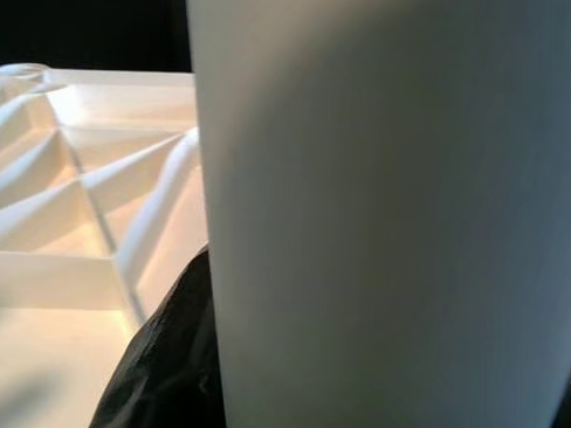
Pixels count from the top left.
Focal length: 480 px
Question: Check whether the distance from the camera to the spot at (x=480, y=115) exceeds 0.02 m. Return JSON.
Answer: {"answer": true}

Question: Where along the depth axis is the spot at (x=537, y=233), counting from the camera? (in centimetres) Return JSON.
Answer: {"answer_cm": 5.0}

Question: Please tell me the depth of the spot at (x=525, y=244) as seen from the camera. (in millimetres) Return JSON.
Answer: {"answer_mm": 51}

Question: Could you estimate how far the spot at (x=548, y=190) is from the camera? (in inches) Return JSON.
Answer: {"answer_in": 1.9}

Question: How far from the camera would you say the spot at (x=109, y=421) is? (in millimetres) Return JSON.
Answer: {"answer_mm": 59}

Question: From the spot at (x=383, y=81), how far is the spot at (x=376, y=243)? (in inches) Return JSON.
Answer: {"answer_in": 0.7}

